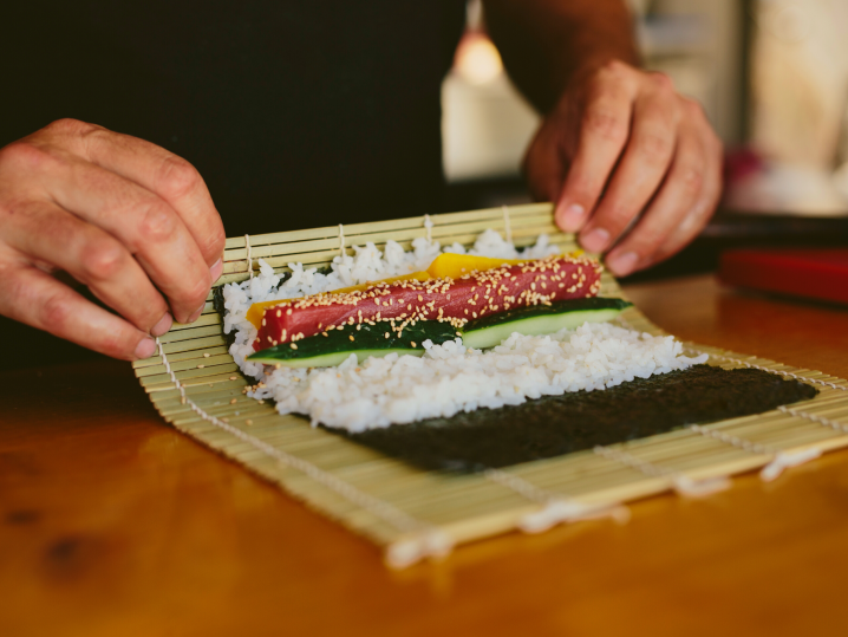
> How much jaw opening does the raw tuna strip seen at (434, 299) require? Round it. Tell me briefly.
Maybe 2 centimeters.
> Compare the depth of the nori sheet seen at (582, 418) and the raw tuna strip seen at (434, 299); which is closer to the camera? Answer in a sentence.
That's the nori sheet.
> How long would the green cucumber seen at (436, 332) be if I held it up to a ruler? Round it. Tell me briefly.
19 centimeters.
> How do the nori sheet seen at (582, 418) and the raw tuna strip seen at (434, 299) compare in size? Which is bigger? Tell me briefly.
Probably the nori sheet.
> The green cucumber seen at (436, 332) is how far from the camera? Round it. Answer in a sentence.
The green cucumber seen at (436, 332) sits about 55 centimeters away.
